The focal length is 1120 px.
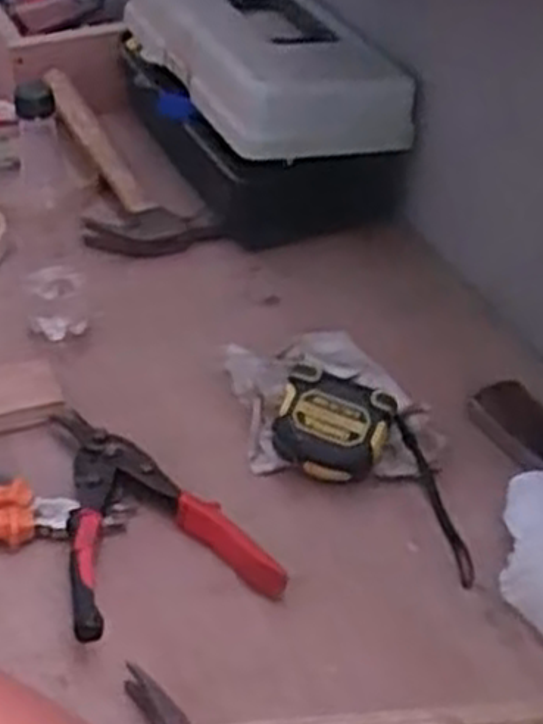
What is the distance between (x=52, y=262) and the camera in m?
0.974

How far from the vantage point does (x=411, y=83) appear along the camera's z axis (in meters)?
1.046

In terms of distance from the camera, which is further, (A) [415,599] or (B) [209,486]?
(B) [209,486]

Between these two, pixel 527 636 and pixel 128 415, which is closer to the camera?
pixel 527 636

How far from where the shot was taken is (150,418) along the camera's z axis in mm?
878

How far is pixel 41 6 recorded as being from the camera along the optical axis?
1508mm

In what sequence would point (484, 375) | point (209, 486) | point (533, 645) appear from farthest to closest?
1. point (484, 375)
2. point (209, 486)
3. point (533, 645)

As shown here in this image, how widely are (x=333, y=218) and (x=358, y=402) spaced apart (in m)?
0.345

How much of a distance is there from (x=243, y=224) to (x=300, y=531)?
374 mm

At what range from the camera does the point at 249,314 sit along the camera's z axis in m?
0.998

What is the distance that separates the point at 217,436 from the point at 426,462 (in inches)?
6.35

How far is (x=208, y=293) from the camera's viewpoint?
1.017 metres

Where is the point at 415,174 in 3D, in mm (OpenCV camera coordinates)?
(133, -173, 1061)

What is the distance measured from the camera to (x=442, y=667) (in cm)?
70.3

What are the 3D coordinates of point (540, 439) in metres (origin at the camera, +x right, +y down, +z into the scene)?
(0.204, 0.060, 0.858)

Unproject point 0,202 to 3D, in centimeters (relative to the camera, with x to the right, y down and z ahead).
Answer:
(-26.8, -15.7, 110.0)

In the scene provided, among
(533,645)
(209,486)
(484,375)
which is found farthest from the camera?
(484,375)

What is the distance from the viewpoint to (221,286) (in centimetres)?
102.6

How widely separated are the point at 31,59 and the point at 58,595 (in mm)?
729

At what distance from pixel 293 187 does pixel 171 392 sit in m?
0.257

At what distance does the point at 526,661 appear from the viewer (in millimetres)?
700

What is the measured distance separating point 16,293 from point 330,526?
38.6 centimetres
